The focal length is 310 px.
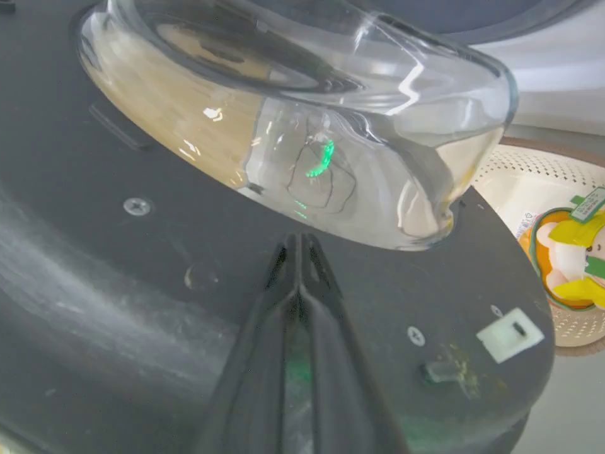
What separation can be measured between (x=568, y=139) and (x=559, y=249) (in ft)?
0.504

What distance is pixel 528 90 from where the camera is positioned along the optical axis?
321mm

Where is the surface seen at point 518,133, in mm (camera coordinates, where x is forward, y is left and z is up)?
(452, -312, 135)

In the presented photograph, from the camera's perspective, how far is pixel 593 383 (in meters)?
0.444

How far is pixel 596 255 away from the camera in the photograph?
35.6cm

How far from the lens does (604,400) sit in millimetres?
432

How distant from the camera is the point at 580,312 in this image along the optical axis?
15.19 inches

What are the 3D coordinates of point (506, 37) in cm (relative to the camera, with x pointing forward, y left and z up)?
(26.4, -17.5, 16.3)

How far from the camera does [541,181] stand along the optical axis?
50.0cm

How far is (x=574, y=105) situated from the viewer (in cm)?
32.9

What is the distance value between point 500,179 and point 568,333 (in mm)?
280

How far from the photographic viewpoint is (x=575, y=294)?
1.262ft

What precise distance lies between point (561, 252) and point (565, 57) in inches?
9.44

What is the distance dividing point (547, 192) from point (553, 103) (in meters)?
0.209

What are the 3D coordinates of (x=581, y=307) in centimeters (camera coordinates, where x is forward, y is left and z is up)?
(38.8, -34.9, -10.1)

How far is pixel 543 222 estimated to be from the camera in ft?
1.365
